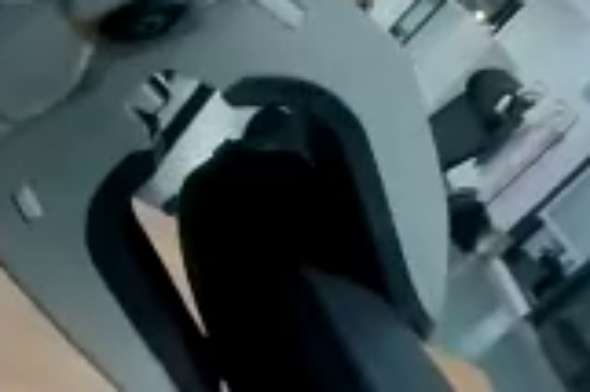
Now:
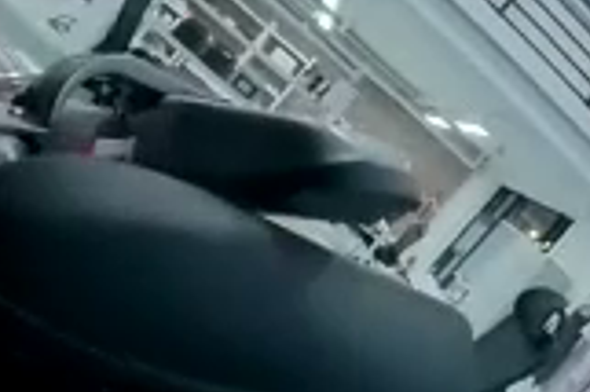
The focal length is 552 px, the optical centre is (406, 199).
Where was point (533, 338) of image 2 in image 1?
[485, 120]
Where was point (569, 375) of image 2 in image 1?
[509, 157]
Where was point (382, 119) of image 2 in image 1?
out of view
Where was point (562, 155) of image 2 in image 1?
out of view
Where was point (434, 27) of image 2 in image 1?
out of view
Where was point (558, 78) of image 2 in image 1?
out of view
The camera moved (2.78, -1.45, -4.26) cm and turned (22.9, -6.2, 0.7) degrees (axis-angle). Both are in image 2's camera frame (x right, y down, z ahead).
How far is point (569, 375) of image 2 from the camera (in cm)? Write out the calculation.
In image 1: (509, 157)
Lens distortion: too large to triangulate
Depth by eye: about 460.2 cm
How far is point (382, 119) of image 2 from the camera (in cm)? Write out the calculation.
In image 1: out of view, so can't triangulate
Depth by eye: about 664.2 cm
